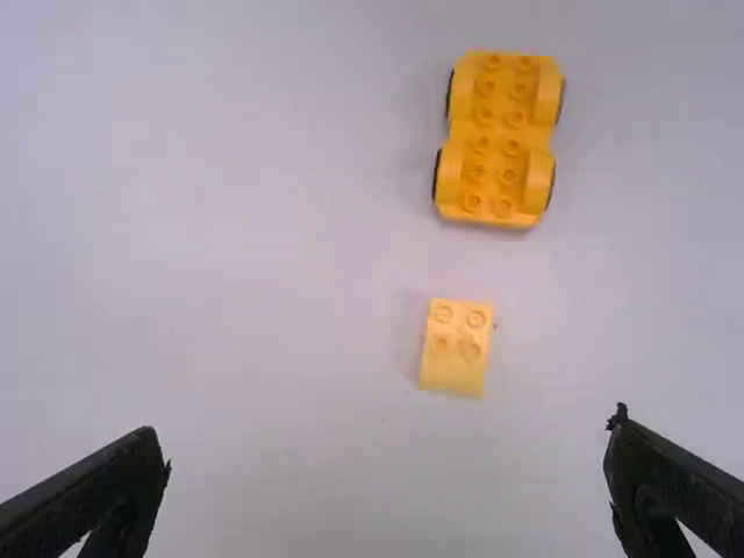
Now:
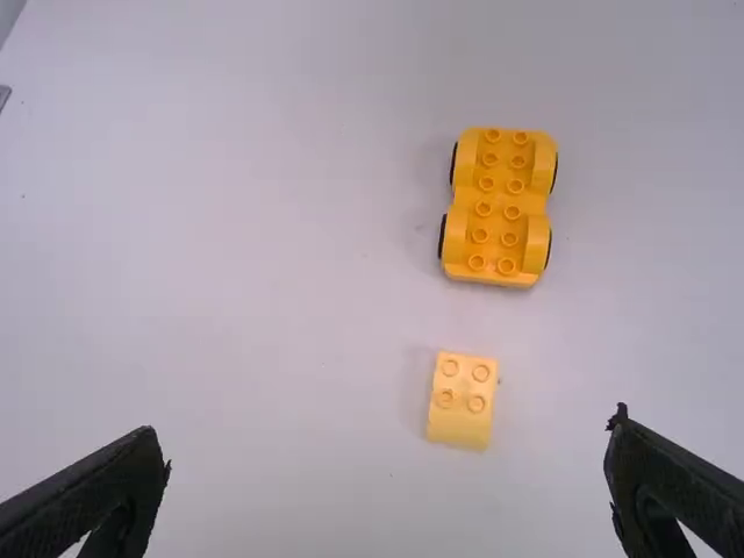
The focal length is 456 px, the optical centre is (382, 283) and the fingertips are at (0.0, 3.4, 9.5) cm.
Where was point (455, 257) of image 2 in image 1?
[449, 197]
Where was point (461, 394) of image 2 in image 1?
[456, 342]
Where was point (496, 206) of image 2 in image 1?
[495, 140]
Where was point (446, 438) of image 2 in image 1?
[440, 386]
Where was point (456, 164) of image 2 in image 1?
[452, 94]
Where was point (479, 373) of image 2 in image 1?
[474, 320]
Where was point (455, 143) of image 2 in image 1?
[451, 70]
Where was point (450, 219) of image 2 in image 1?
[445, 155]
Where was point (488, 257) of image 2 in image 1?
[486, 196]
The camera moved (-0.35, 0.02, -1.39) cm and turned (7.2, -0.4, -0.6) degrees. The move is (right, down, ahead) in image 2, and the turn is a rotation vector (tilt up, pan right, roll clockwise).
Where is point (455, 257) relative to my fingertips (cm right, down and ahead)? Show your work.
In image 1: (449, 197)
Lens distortion: small
With the camera's turn undone = (449, 197) rotated by (-7.2, 0.4, 0.6) degrees = (452, 256)
Shift in x = 452 - 455 = -3 px, too small to triangulate
Estimated depth ≈ 25.0 cm
Right of the camera = (x - centre x) · depth / focal length = (455 - 382) · 25.0 / 456 = 4.0 cm
Down from the camera = (y - centre y) · depth / focal length = (257 - 283) · 25.0 / 456 = -1.4 cm
From the fingertips = (right, down, depth) - fingertips = (4.0, -1.4, 25.0) - (0.0, 3.4, 9.5) = (4.0, -4.8, 15.5) cm
Between the fingers? no
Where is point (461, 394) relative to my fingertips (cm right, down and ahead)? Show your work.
In image 1: (456, 342)
Lens distortion: small
With the camera's turn undone = (456, 342) rotated by (-7.2, 0.4, 0.6) degrees = (460, 402)
Shift in y = 402 - 394 = 8 px, too small to triangulate
Estimated depth ≈ 23.3 cm
Right of the camera = (x - centre x) · depth / focal length = (461 - 382) · 23.3 / 456 = 4.0 cm
Down from the camera = (y - centre y) · depth / focal length = (394 - 283) · 23.3 / 456 = 5.7 cm
From the fingertips = (right, down, depth) - fingertips = (4.0, 5.7, 23.3) - (0.0, 3.4, 9.5) = (4.0, 2.3, 13.8) cm
Between the fingers? no
